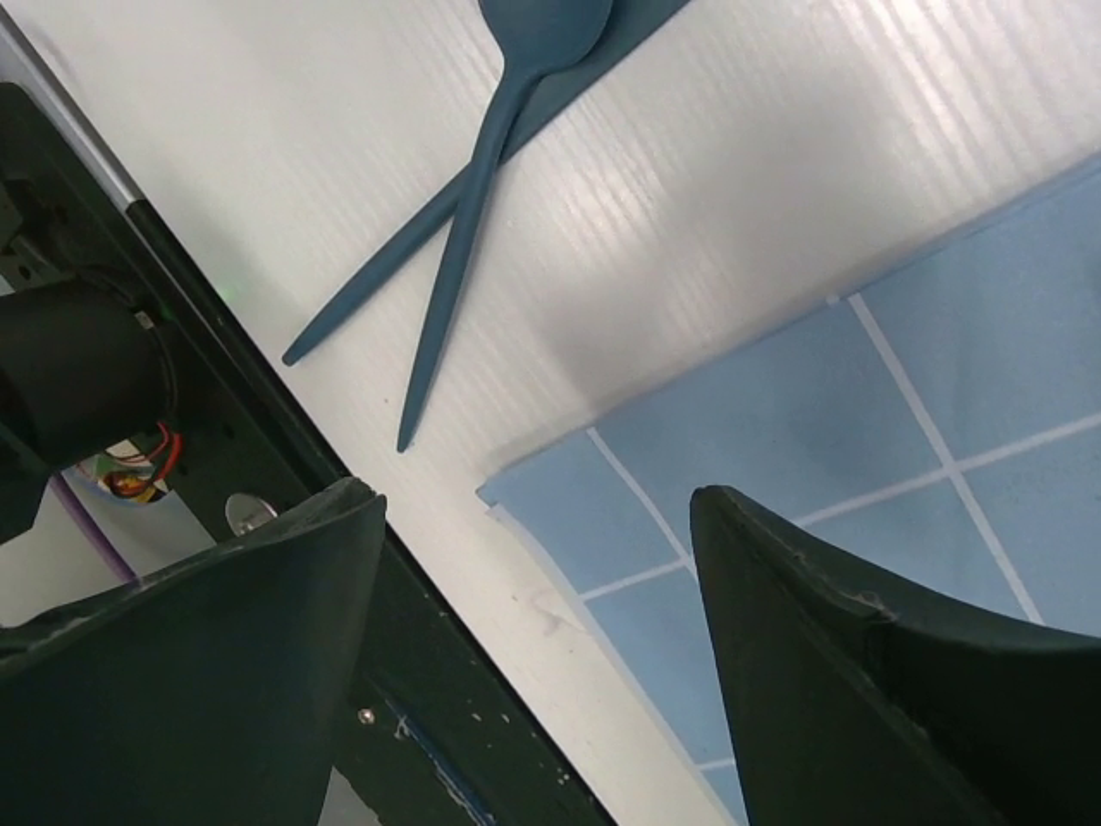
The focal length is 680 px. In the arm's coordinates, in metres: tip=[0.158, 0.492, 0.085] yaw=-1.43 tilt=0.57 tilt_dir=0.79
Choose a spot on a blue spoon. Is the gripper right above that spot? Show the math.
Blue spoon: pixel (544, 35)
Spot straight below the gripper: (616, 387)
Error right in the image ≈ -0.021 m
Error up in the image ≈ 0.095 m
Image right, in the arm's axes = (cos(yaw), sin(yaw)) = (cos(-1.43), sin(-1.43)) = (0.140, -0.990)
Image up, in the arm's axes = (-sin(yaw), cos(yaw)) = (0.990, 0.140)
Move = error right × image right + error up × image up = -0.021 × (0.140, -0.990) + 0.095 × (0.990, 0.140) = (0.091, 0.034) m
Goal = tip + move = (0.158, 0.492) + (0.091, 0.034) = (0.249, 0.526) m
Length of the move = √(0.091² + 0.034²) = 0.097 m
Lined up (within 0.02 m)? 0.097 ≥ 0.02, so no
